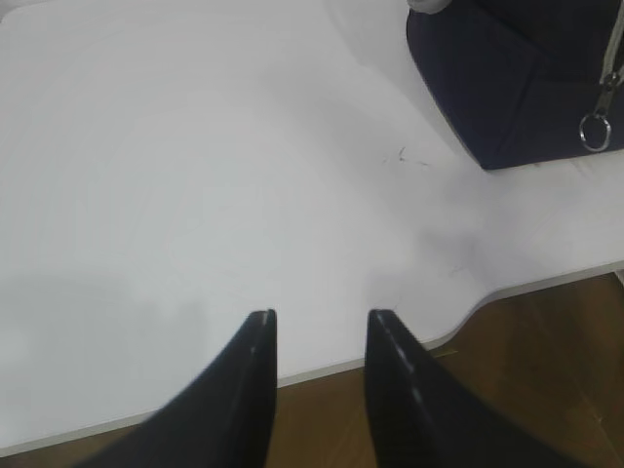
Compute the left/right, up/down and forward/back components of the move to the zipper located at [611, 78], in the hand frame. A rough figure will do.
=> Right 8 inches, then up 2 inches, then forward 10 inches
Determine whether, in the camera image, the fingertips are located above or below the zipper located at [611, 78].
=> Below
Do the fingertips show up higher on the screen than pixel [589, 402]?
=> Yes
